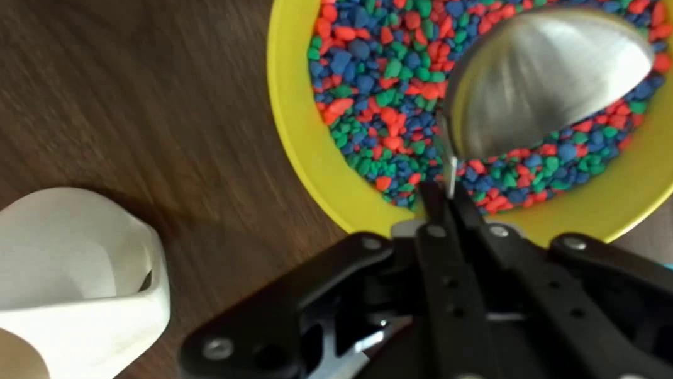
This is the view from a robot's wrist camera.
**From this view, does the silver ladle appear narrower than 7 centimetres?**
yes

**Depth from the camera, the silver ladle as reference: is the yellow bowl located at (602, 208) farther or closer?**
farther

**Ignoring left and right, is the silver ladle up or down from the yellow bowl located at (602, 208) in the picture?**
up

